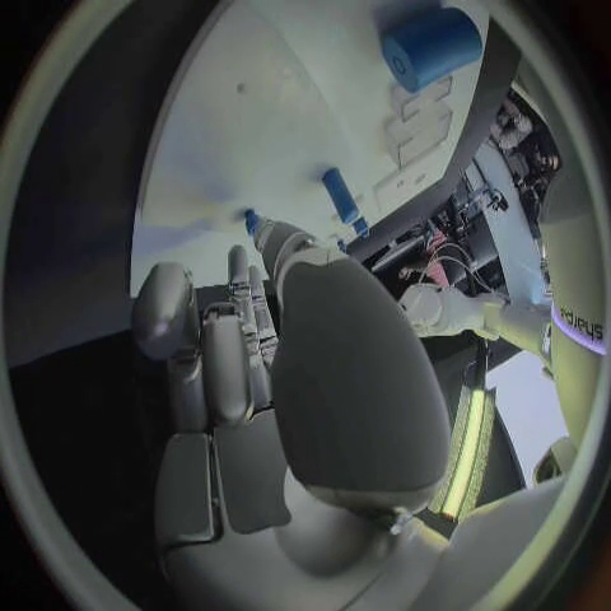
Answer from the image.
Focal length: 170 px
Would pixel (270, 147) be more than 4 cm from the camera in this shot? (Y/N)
Y
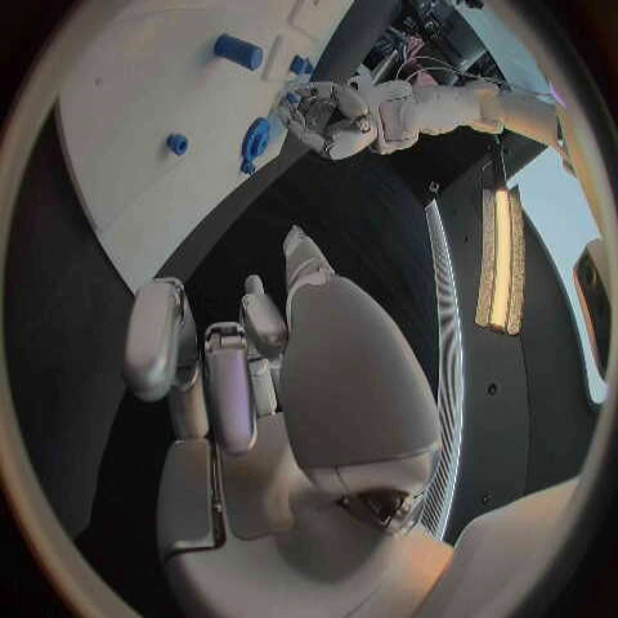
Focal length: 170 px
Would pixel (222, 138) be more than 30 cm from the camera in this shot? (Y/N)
N
